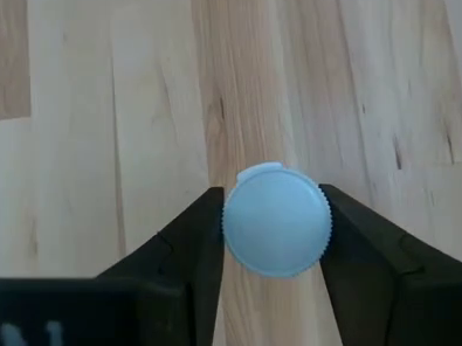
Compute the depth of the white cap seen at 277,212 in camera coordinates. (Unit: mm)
90
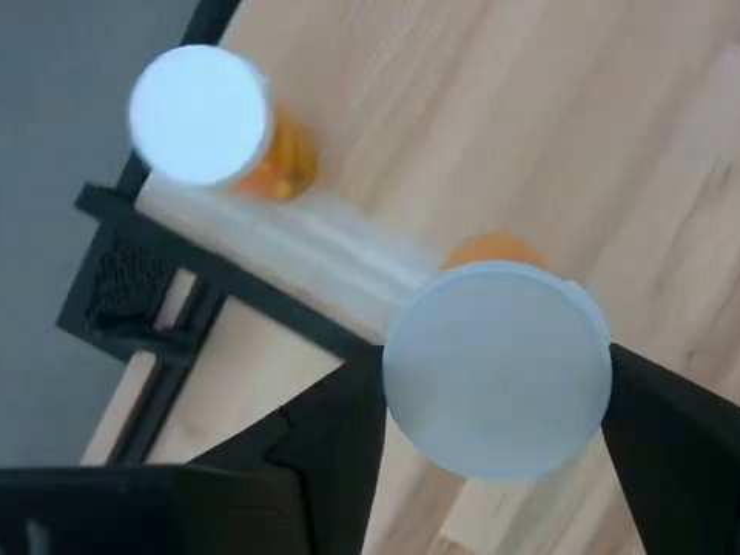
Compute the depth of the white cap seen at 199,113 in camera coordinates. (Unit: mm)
157
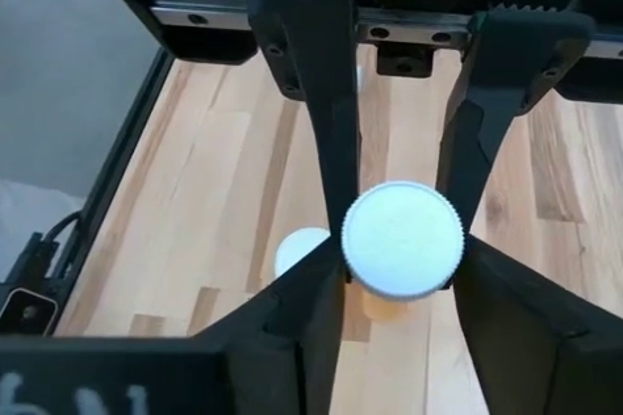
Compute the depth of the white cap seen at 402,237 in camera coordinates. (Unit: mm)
91
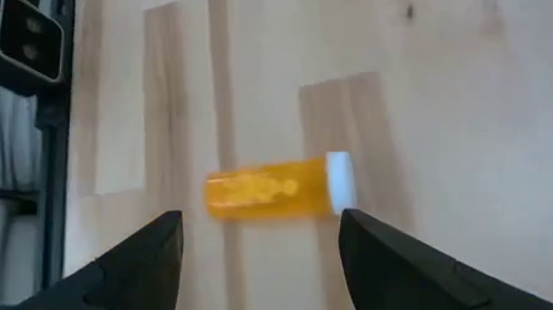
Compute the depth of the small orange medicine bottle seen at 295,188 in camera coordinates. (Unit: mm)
174
